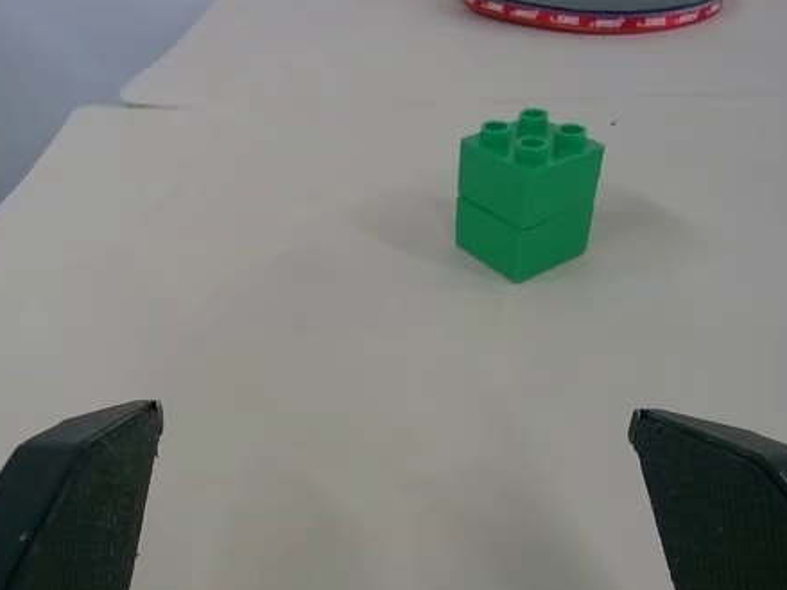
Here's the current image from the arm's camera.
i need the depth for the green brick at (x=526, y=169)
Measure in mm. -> 200
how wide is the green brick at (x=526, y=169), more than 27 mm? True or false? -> true
